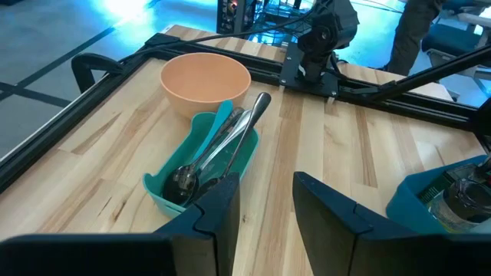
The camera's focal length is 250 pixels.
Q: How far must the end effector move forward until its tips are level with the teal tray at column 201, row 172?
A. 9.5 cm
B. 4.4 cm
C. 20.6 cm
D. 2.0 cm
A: C. 20.6 cm
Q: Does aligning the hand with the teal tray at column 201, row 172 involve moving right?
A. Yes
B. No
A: B. No
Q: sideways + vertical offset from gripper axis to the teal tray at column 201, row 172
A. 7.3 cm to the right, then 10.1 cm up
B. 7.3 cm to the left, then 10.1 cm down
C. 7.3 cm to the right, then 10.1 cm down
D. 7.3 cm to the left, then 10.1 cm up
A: B. 7.3 cm to the left, then 10.1 cm down
